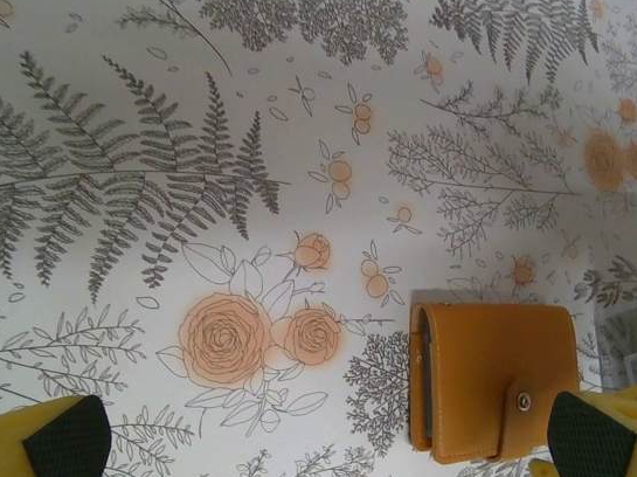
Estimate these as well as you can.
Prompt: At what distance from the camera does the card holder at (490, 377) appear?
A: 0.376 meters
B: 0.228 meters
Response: B

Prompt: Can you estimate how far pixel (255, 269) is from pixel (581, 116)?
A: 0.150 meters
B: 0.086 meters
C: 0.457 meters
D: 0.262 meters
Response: D

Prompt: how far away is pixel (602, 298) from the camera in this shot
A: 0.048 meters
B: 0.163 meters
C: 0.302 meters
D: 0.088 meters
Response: C

